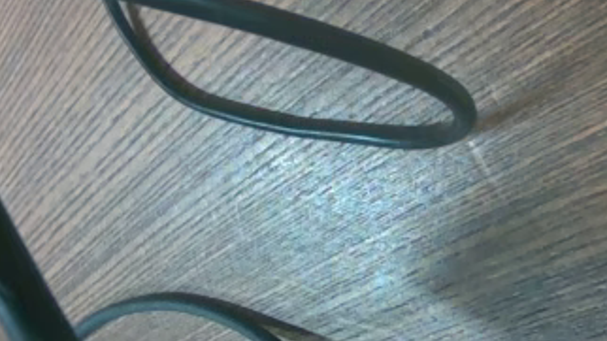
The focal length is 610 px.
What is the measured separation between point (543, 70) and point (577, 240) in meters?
0.029

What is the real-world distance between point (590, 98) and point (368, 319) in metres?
0.065

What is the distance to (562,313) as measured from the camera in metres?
0.101

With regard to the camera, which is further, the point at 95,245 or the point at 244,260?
the point at 95,245

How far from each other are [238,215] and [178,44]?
0.143 feet

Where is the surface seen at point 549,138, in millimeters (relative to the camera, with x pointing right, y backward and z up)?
(41, -97, 5)

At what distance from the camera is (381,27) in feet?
0.377

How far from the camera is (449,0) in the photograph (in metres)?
0.105

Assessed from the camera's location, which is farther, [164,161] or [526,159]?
[164,161]

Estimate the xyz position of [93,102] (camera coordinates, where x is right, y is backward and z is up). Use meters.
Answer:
(-0.058, -0.180, 0.019)

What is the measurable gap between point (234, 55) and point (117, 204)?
0.212ft

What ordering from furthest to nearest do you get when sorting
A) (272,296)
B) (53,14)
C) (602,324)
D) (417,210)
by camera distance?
1. (53,14)
2. (272,296)
3. (417,210)
4. (602,324)

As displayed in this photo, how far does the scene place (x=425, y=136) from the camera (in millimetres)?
113

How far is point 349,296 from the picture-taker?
131mm

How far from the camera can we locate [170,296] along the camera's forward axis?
17.3 cm

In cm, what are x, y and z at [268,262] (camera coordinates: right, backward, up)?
(-0.8, -14.6, -2.2)

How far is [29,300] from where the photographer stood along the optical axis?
5.3 centimetres

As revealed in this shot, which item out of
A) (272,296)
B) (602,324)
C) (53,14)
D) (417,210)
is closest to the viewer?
(602,324)

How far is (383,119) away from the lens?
4.66 inches

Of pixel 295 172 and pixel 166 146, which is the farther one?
pixel 166 146

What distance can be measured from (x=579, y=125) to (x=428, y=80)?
0.028 m

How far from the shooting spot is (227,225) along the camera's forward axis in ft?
0.501
